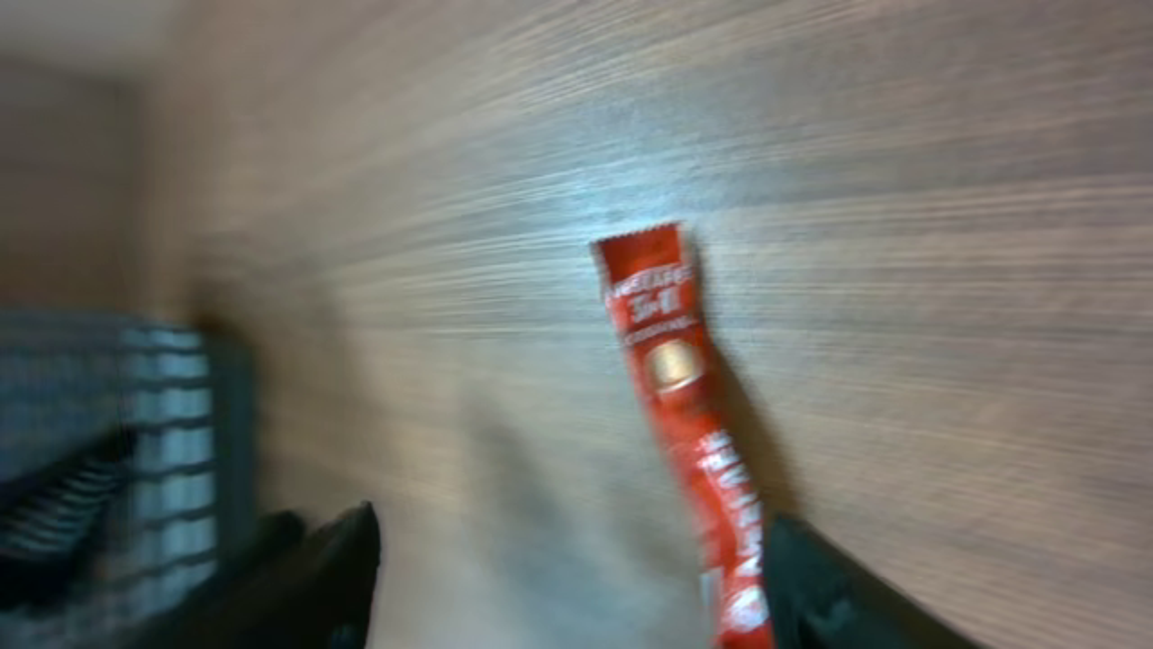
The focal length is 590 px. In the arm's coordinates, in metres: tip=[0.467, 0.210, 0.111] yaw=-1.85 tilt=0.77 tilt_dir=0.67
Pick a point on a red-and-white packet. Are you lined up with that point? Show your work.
Red-and-white packet: at (645, 269)
Where the gripper would land if lowered vertically: (803, 428)
Error right in the image ≈ -0.049 m
Error up in the image ≈ 0.052 m
Image right, in the arm's axes = (cos(yaw), sin(yaw)) = (cos(-1.85), sin(-1.85)) = (-0.276, -0.961)
Image up, in the arm's axes = (-sin(yaw), cos(yaw)) = (0.961, -0.276)
Move = error right · image right + error up · image up = -0.049 · (-0.276, -0.961) + 0.052 · (0.961, -0.276) = (0.063, 0.033) m
Target = tip + move = (0.467, 0.210) + (0.063, 0.033) = (0.530, 0.243) m
Length of the move = √(0.063² + 0.033²) = 0.071 m
Lined up (within 0.02 m)? 0.071 ≥ 0.02, so no
